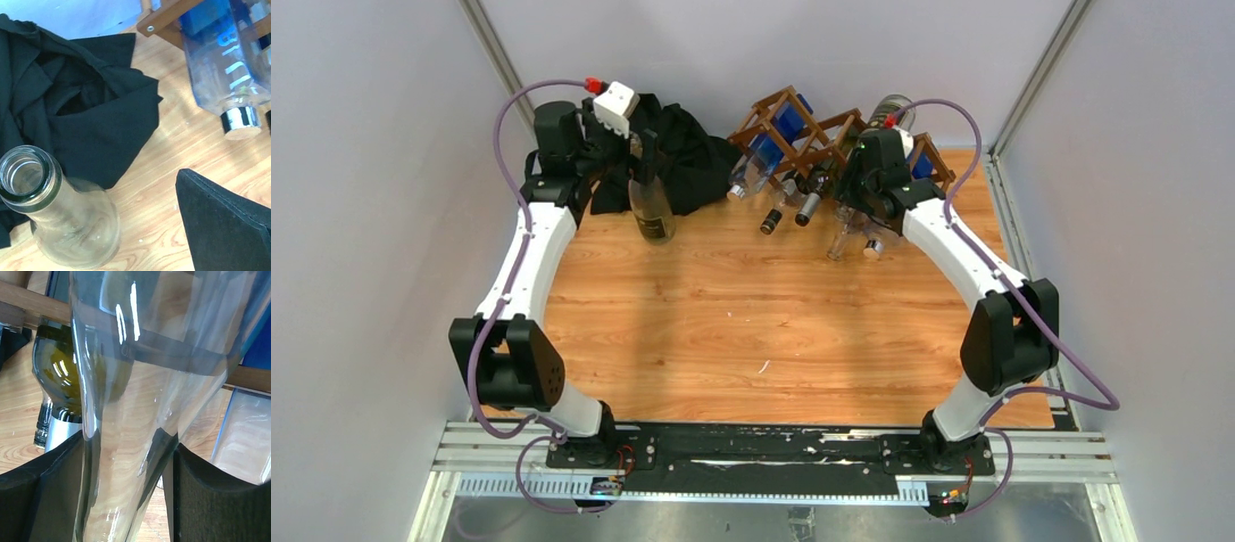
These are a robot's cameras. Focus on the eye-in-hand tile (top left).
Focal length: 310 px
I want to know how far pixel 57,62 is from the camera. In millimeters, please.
430 mm
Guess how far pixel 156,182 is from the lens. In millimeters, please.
446 mm
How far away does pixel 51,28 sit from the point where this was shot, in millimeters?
475 mm
